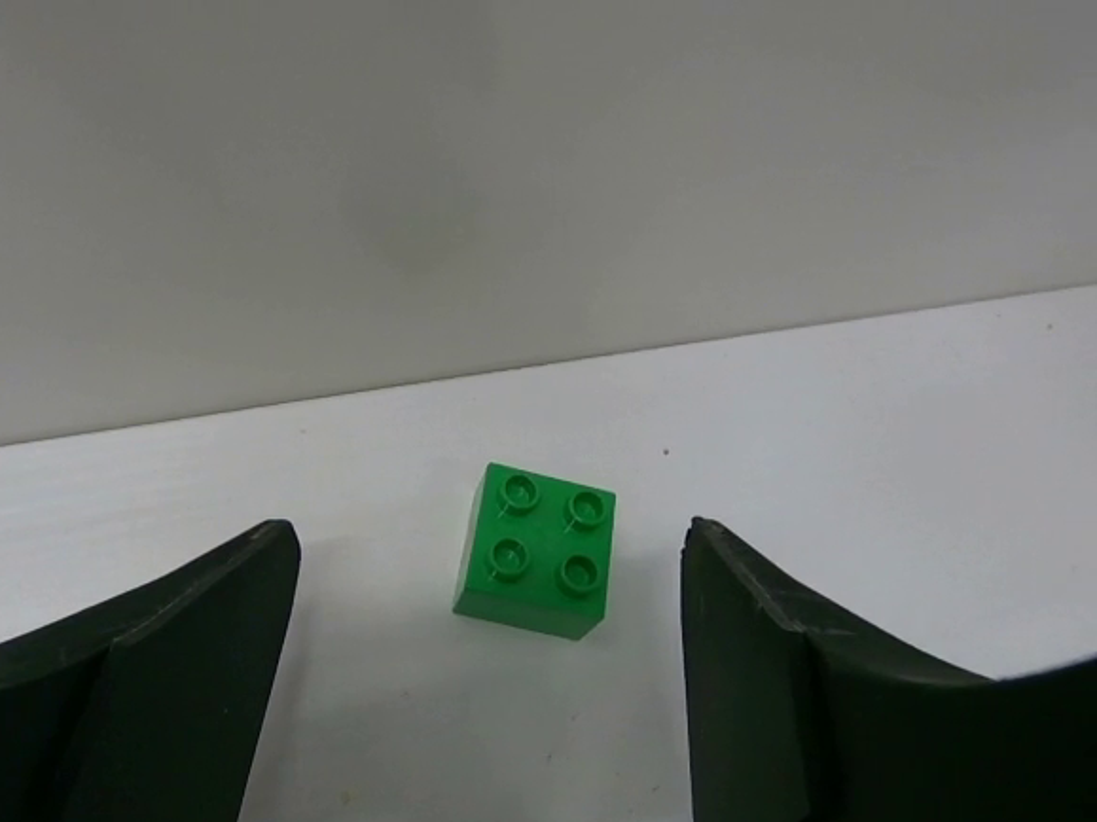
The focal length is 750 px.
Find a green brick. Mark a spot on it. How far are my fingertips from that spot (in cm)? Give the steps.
Where the fingertips would meet: pixel (460, 545), depth ≈ 14.9 cm
Green brick: pixel (535, 550), depth ≈ 16.3 cm
Ahead = object depth - fingertip depth = 16.3 - 14.9 = 1.4 cm
Right of the fingertips ≈ 1.6 cm
Down from the fingertips ≈ 0.3 cm
Distance = √(ahead² + right² + down²) = √(1.4² + 1.6² + 0.3²) = 2.1 cm
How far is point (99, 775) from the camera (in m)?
0.084
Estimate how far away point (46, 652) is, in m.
0.085
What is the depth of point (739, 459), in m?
0.209
